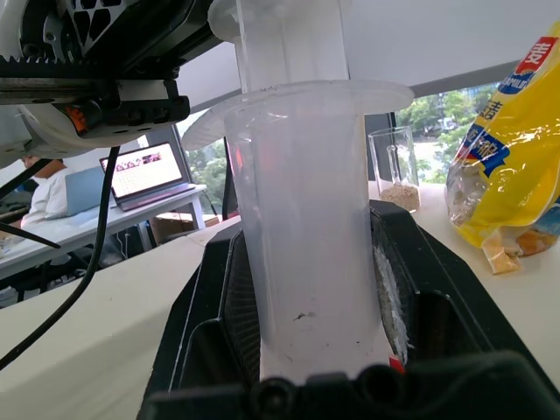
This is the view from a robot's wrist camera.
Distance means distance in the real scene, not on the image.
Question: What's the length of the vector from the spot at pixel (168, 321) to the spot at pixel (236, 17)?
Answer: about 2.6 in

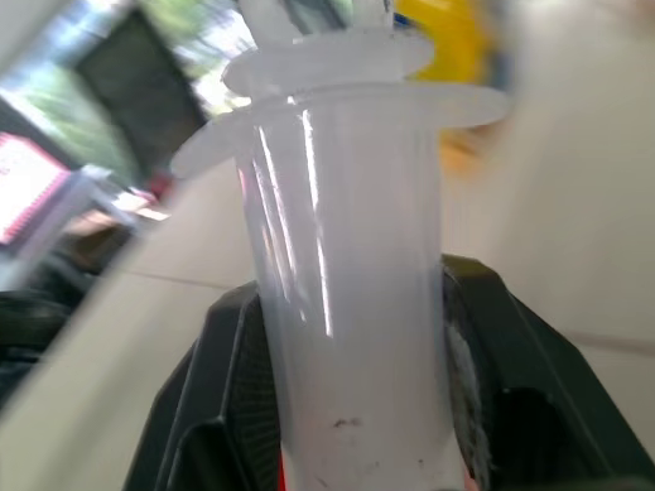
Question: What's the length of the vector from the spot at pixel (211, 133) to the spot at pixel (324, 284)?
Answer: about 1.2 in

